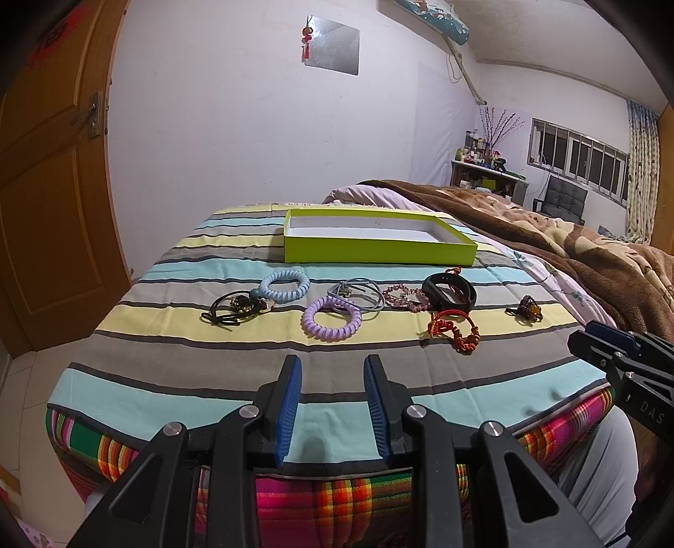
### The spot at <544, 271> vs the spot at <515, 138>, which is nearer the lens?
the spot at <544, 271>

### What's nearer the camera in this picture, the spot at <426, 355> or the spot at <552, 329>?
the spot at <426, 355>

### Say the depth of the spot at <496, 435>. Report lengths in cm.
around 6.0cm

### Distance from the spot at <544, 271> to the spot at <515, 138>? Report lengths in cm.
around 247.0cm

